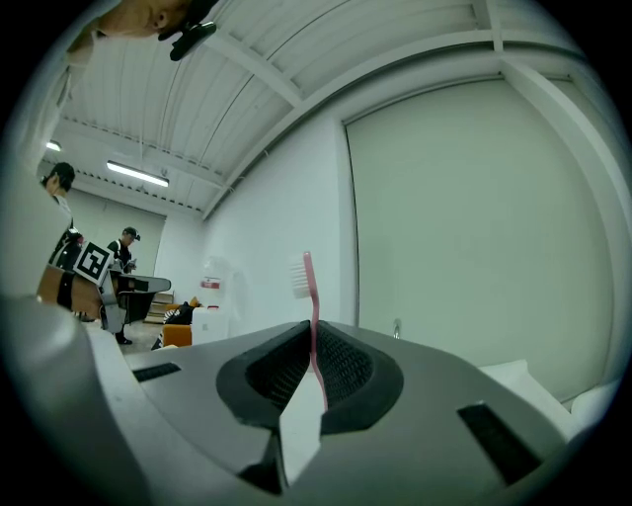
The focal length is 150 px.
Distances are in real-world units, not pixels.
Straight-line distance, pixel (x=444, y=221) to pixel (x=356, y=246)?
46.1 centimeters
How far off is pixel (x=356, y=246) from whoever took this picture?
82.2 centimeters
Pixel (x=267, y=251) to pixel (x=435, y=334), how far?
115.6 centimeters
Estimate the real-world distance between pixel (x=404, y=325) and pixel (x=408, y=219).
50.3 centimeters
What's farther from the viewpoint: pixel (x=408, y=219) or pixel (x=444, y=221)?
pixel (x=408, y=219)
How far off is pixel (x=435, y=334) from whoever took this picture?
48.3 centimeters
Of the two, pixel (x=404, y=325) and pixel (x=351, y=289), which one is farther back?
pixel (x=351, y=289)
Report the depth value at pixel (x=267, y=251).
113.3 centimeters
